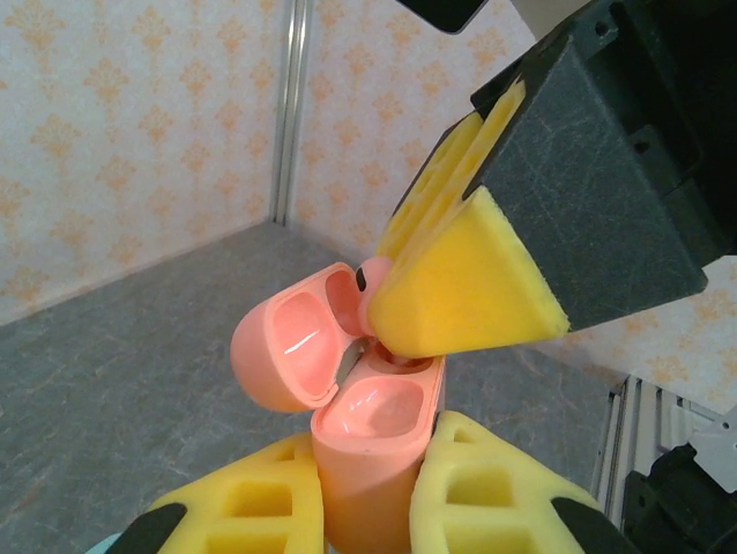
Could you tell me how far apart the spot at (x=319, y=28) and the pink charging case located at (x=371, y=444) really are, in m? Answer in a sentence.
The real-world distance between the spot at (x=319, y=28) and the pink charging case located at (x=371, y=444) is approximately 0.862 m.
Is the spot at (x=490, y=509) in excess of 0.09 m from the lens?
no
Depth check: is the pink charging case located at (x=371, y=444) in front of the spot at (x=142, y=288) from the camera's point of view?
yes
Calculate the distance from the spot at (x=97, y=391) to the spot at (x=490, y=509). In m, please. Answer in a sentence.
The real-world distance between the spot at (x=97, y=391) and the spot at (x=490, y=509) is approximately 0.567 m.
